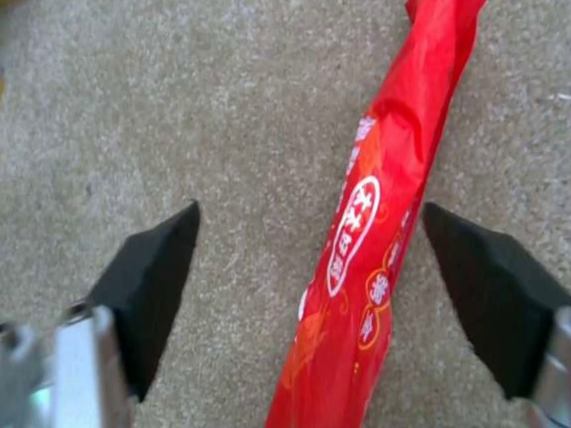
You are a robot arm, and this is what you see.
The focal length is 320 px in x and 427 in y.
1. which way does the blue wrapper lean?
It's red, not blue; top leans right
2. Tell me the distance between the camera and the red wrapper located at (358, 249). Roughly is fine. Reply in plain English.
The z-distance from the camera to the red wrapper located at (358, 249) is 150mm.
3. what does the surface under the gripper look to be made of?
Rough concrete or similar stone
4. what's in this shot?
A shiny, crumpled red wrapper with Chinese characters lies on a speckled grey-brown surface, between two blurry black gripper fingers.
